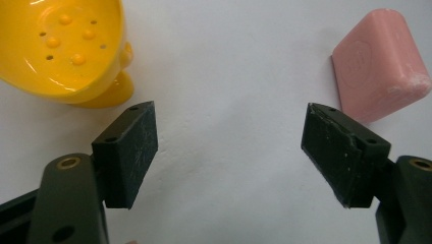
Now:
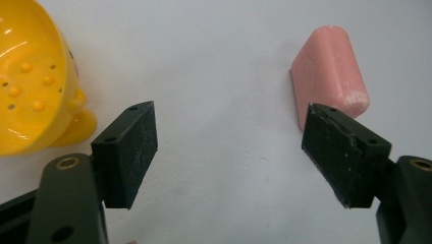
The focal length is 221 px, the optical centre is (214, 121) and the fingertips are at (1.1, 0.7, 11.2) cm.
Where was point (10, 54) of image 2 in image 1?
[49, 3]
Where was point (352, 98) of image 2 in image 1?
[416, 80]
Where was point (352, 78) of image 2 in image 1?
[413, 61]
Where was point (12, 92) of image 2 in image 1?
[51, 42]
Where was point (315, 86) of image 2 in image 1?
[369, 68]
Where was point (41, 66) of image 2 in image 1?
[81, 20]
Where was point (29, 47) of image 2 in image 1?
out of view
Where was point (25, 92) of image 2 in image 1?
[65, 44]
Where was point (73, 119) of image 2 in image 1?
[115, 80]
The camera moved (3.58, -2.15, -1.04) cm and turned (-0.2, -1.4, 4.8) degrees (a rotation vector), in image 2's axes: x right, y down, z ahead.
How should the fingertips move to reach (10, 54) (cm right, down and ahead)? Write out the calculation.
Match in image 1: (49, 3)
Lens distortion: small
With the camera's turn undone = (49, 3) rotated by (0.2, 1.4, -4.8) degrees = (48, 18)
Disparity in x = 48 − 10 = 38 px
Pixels from centre = 48 − 214 = -166 px
Depth = (focal length × move right − pixels from centre × move ahead) / disparity = (221 × 3.58 − (-166) × (-1.04)) / 38 = (791.18 − 172.64) / 38 = 618.54 / 38 = 16.3 cm
Right of the camera ≈ -15.2 cm
Down from the camera ≈ -5.0 cm
From the fingertips = (right, down, depth) − fingertips = (-15.2, -5.0, 16.3) − (1.1, 0.7, 11.2) = (-16.3, -5.7, 5.1) cm
Between the fingers? no
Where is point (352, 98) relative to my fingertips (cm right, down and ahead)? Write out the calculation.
Match in image 1: (416, 80)
Lens distortion: small
With the camera's turn undone = (416, 80) rotated by (0.2, 1.4, -4.8) degrees = (422, 61)
Disparity in x = 422 − 352 = 70 px
Pixels from centre = 422 − 214 = 208 px
Depth = (focal length × move right − pixels from centre × move ahead) / disparity = (221 × 3.58 − 208 × (-1.04)) / 70 = (791.18 − (-216.32)) / 70 = 1007.5 / 70 = 14.4 cm
Right of the camera = (x − centre x) × depth / focal length = (352 − 214) × 14.4 / 221 = 9.0 cm
Down from the camera = (y − centre y) × depth / focal length = (98 − 121) × 14.4 / 221 = -1.5 cm
From the fingertips = (right, down, depth) − fingertips = (9.0, -1.5, 14.4) − (1.1, 0.7, 11.2) = (7.9, -2.2, 3.2) cm
Between the fingers? no
